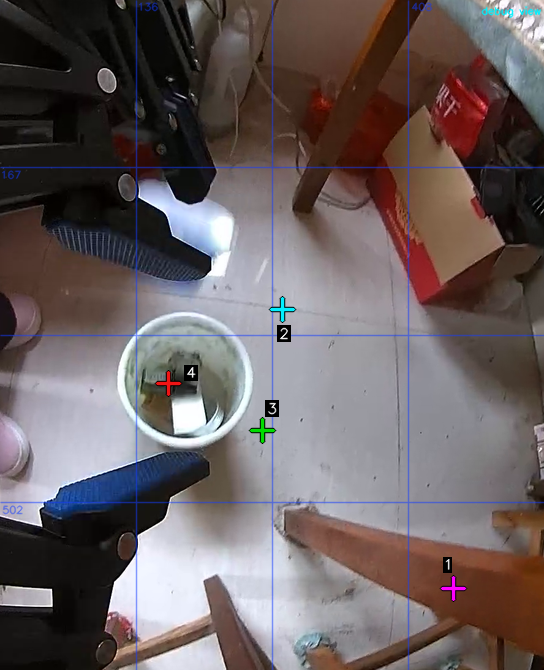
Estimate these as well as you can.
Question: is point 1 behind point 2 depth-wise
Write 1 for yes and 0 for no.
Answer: 0

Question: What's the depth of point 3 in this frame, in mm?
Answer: 657mm, roughly.

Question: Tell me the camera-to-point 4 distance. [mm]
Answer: Roughly 580mm from the viewpoint.

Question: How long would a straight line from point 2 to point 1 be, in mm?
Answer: Roughly 610mm in a straight line.

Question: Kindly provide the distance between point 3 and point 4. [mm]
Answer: It's about 191mm.

